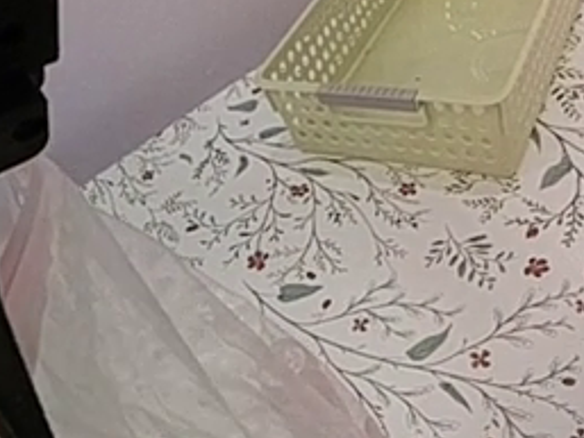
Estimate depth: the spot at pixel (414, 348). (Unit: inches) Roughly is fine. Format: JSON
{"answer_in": 19}
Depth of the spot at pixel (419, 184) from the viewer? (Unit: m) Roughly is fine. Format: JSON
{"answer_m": 0.59}
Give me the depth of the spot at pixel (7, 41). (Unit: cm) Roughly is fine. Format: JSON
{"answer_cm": 14}
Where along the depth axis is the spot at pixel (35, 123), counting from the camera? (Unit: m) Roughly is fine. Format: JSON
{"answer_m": 0.16}
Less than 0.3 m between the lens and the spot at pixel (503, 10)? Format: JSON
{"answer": false}
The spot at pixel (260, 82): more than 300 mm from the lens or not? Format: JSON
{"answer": true}
